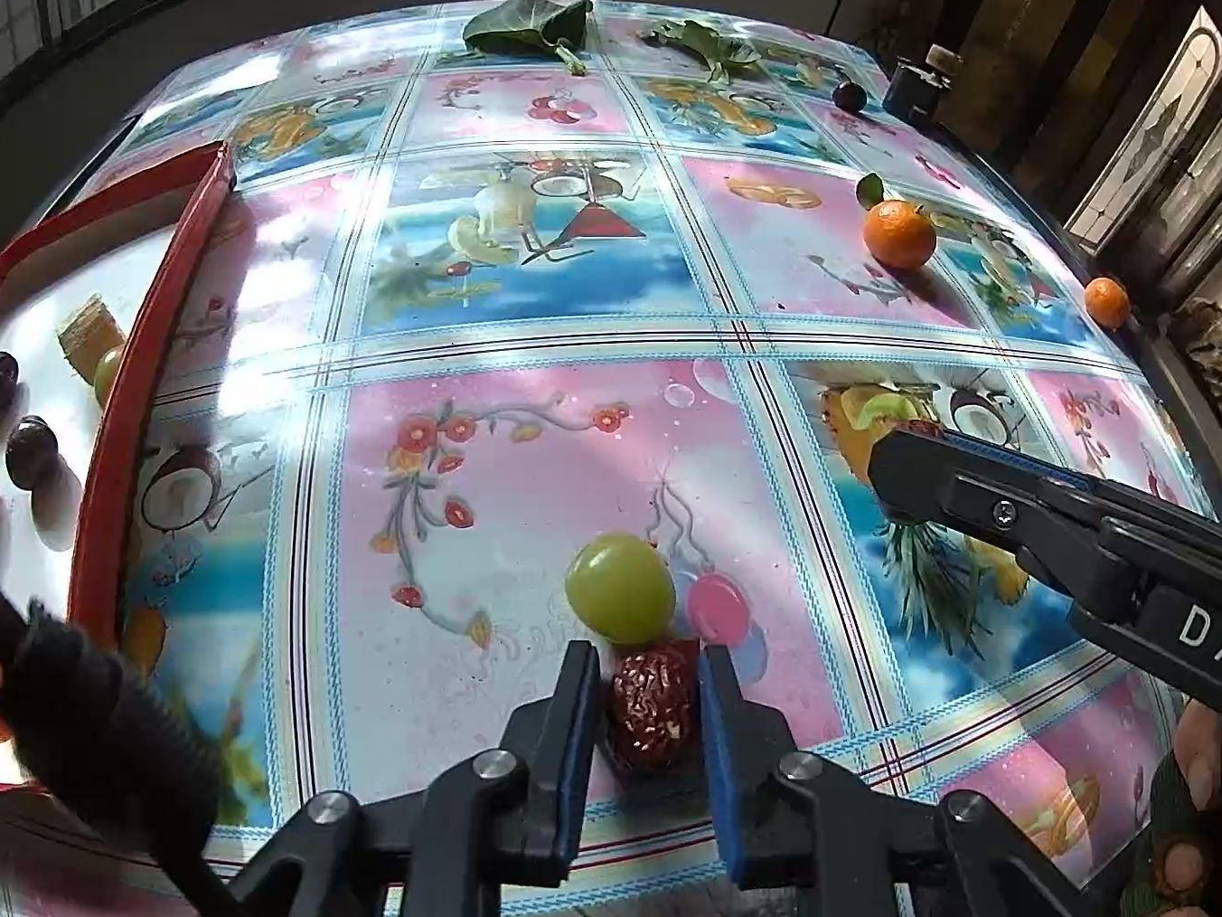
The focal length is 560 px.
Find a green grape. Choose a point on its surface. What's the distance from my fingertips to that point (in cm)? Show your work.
Where the fingertips would meet: at (647, 661), depth ≈ 13.1 cm
Green grape: at (616, 583), depth ≈ 11.8 cm
Ahead = object depth − fingertip depth = 11.8 − 13.1 = -1.3 cm
Right of the fingertips ≈ -0.6 cm
Down from the fingertips ≈ -2.0 cm
Straight-line distance = √(ahead² + right² + down²) = √((-1.3)² + (-0.6)² + (-2.0)²) = 2.5 cm
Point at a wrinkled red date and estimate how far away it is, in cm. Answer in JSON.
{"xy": [652, 689], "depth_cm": 11.5}
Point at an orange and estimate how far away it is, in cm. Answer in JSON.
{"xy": [897, 232], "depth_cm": 22.0}
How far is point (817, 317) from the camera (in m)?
0.207
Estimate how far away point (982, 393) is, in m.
0.209
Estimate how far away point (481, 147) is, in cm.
23.1
